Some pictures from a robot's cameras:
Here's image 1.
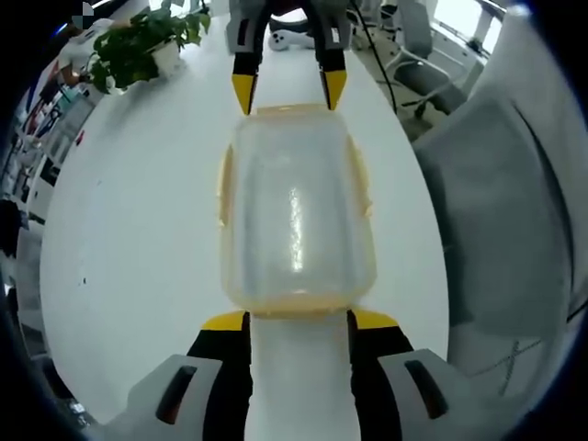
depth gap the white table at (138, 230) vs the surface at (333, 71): 72 millimetres.
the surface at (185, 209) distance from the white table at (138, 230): 90 millimetres.
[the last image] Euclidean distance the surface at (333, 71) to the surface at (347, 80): 228 millimetres.
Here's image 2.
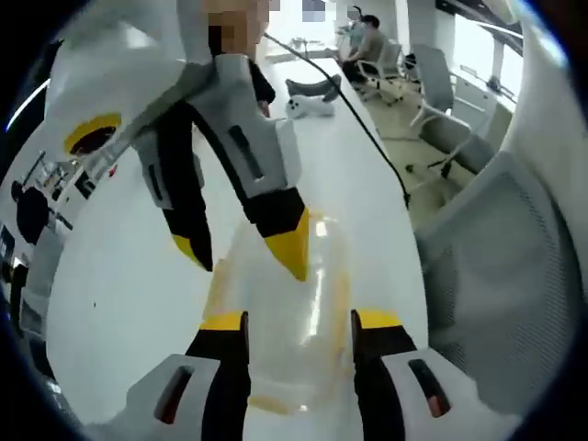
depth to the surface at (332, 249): 242 millimetres.
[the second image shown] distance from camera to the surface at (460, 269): 168 millimetres.
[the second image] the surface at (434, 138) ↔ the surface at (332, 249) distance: 1066 millimetres.
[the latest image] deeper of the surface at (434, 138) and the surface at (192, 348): The surface at (434, 138).
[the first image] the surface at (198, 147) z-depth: 248 millimetres.
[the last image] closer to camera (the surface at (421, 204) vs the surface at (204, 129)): The surface at (204, 129).
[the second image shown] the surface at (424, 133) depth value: 887 millimetres.
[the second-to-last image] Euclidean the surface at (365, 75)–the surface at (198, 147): 357 millimetres.
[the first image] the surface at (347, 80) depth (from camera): 303 millimetres.
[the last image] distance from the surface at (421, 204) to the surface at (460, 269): 1197 millimetres.
